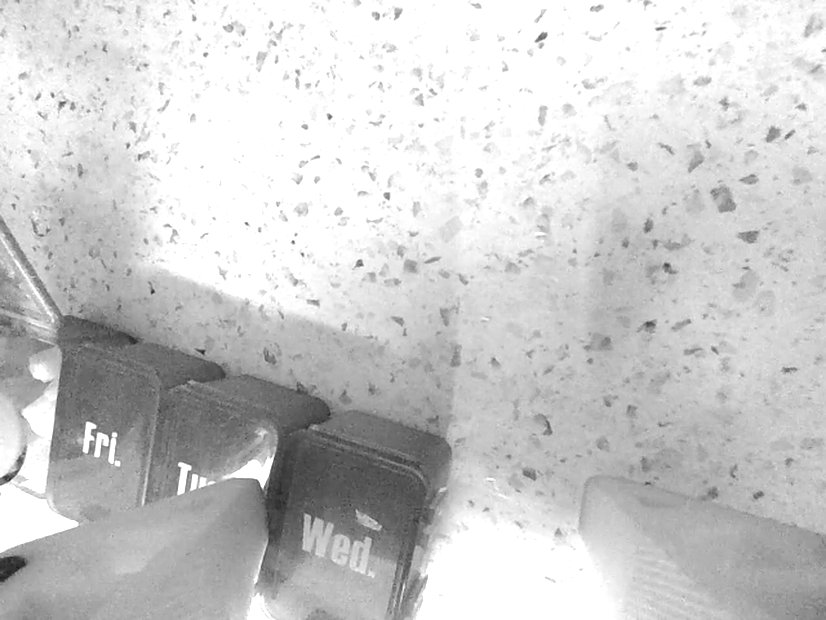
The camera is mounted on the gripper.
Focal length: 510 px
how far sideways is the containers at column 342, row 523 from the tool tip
14 millimetres to the left
